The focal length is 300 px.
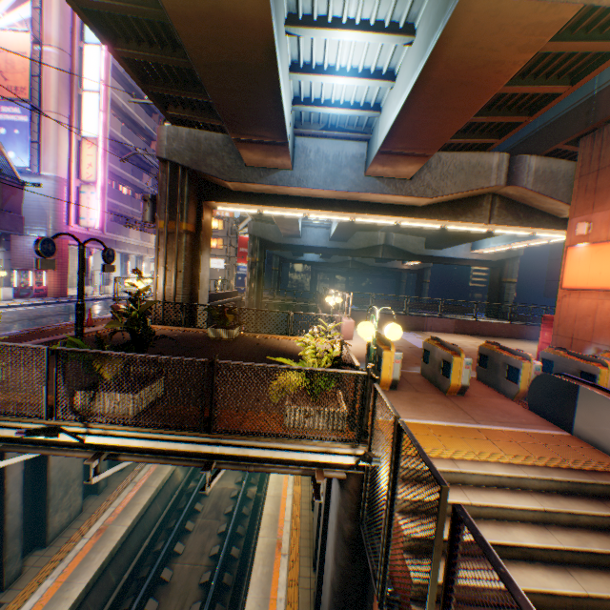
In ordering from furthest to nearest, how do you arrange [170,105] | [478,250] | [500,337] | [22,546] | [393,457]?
[478,250], [500,337], [170,105], [22,546], [393,457]

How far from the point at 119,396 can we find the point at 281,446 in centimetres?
271

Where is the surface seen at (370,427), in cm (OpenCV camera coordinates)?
(105, 197, 489)

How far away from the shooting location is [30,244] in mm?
22906

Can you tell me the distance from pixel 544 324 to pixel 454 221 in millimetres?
6208

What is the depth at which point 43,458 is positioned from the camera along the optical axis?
9242mm

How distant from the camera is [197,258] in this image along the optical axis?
15.6 m

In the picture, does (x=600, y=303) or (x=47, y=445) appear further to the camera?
(x=600, y=303)

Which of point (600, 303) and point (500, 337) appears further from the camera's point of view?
point (500, 337)

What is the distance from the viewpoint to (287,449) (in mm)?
5078

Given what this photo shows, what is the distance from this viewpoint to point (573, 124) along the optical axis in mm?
12016

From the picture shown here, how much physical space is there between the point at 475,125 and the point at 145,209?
17502 mm

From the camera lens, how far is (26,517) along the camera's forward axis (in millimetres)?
9008

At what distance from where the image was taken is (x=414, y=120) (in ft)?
30.0

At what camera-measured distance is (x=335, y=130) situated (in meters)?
12.9

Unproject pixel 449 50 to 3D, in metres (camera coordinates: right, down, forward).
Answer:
(3.02, -5.34, 6.39)

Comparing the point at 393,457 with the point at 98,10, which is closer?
the point at 393,457

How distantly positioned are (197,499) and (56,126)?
27.1 meters

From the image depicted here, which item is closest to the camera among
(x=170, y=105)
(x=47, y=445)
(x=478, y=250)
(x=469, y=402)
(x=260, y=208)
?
(x=47, y=445)

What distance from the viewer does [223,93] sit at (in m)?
8.58

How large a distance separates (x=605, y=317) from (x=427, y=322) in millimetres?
9989

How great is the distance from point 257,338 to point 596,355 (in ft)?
39.8

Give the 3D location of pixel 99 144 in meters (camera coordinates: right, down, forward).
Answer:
(-16.20, -12.67, 24.06)
